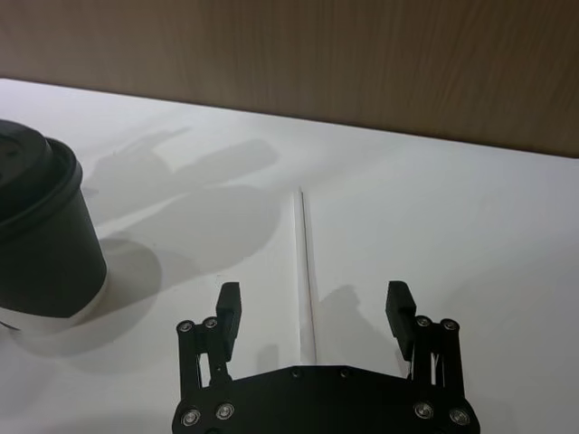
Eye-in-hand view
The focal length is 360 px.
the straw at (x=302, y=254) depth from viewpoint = 26.9 cm.
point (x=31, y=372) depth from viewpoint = 20.3 cm.
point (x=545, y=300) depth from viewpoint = 24.0 cm.
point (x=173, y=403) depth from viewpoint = 19.1 cm.
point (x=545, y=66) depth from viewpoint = 31.3 cm.
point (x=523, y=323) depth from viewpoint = 22.7 cm.
